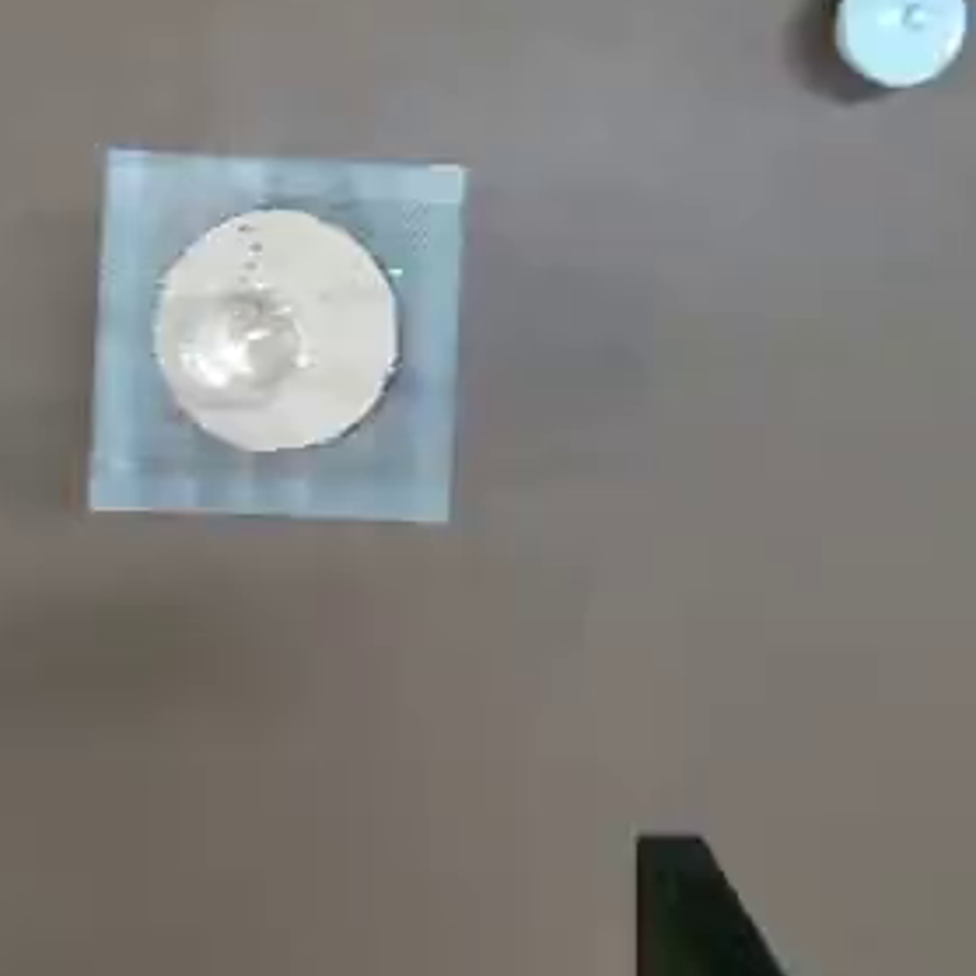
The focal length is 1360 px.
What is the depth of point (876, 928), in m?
0.603
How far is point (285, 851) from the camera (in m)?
0.610
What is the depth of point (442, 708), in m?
0.603
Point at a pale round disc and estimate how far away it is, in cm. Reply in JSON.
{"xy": [313, 404], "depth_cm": 46.6}
